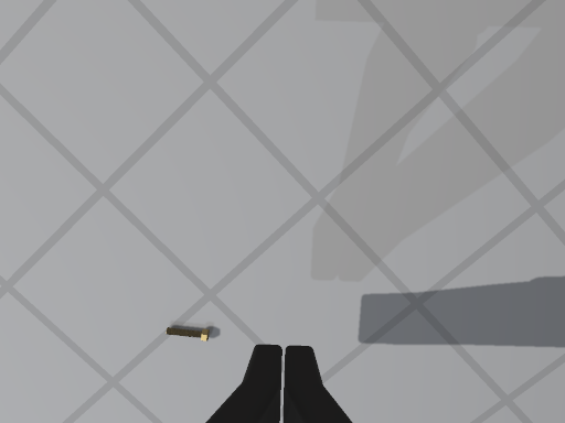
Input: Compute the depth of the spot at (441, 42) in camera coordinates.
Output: about 0.163 m
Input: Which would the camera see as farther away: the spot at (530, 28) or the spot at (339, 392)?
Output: the spot at (339, 392)
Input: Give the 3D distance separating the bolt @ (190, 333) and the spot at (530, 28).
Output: about 0.172 m
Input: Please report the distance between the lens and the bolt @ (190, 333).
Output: about 0.186 m
